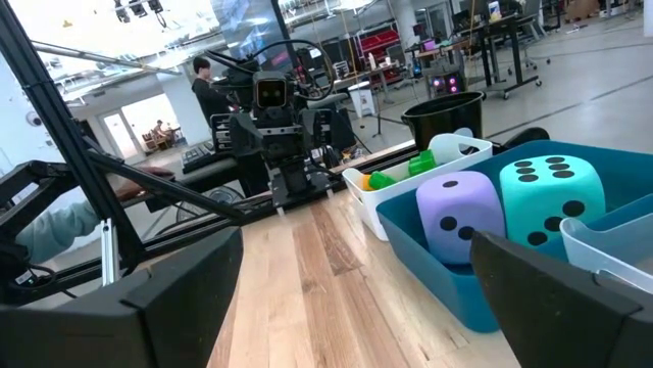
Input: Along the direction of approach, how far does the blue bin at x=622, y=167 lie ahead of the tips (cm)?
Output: Around 23.2 centimeters.
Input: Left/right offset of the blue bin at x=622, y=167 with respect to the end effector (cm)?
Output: 29.5 centimeters to the right.
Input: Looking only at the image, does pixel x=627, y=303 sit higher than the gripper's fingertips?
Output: No.
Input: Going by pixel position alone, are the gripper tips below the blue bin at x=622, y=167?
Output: Yes.
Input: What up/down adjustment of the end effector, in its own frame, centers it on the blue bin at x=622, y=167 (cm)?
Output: 4.7 centimeters down.
